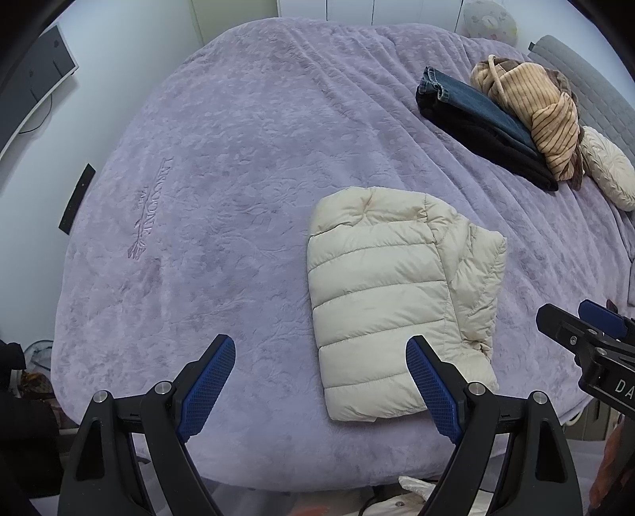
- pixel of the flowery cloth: flowery cloth not found
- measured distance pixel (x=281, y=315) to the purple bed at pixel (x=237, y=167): 0.286 m
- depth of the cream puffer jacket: 0.246 m
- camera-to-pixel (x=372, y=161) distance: 0.404 m
